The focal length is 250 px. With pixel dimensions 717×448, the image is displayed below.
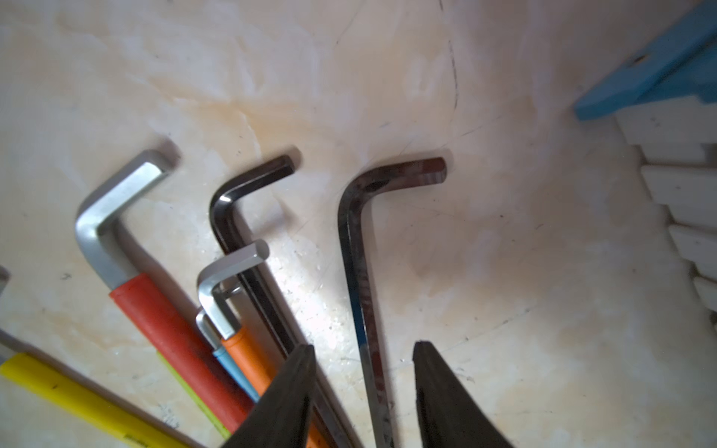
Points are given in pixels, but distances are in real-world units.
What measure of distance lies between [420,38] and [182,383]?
181 mm

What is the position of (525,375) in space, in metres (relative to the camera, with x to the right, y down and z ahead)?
(0.090, 0.078, 0.136)

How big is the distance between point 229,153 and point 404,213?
79 millimetres

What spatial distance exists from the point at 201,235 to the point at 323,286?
5.9 cm

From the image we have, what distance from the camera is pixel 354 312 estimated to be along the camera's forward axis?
0.397 ft

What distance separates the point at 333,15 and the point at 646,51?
12.1cm

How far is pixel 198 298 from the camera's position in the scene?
0.389 feet

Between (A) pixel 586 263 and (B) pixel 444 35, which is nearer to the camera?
(B) pixel 444 35

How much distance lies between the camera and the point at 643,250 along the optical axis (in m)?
0.122

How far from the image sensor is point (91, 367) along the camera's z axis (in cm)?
12.4

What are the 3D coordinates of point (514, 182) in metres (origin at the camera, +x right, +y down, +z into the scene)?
(0.069, -0.016, 0.112)

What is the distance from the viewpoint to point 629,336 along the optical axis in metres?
0.133

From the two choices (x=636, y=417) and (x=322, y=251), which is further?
(x=636, y=417)

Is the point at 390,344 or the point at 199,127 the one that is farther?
the point at 390,344

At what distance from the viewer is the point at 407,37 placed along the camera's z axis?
9.8cm

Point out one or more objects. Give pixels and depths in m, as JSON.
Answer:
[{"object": "biggest black hex key", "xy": [351, 233], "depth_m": 0.112}]

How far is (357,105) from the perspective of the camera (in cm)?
10.3

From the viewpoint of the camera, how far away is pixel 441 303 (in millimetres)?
124
